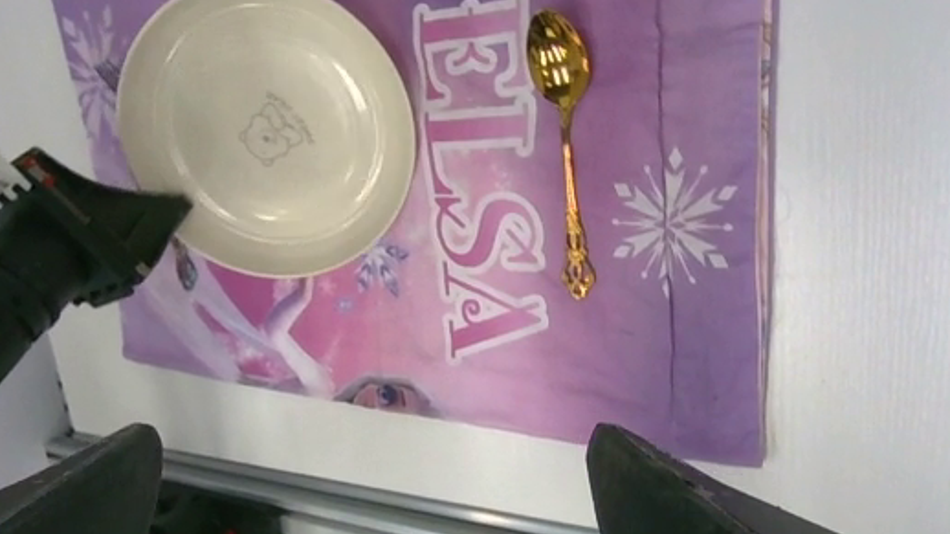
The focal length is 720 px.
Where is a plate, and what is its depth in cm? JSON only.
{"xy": [266, 107], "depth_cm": 49.4}
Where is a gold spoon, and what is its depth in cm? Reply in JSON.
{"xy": [556, 50], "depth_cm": 38.7}
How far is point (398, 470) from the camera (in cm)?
56.7
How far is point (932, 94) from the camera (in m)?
0.318
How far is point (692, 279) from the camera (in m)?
0.396
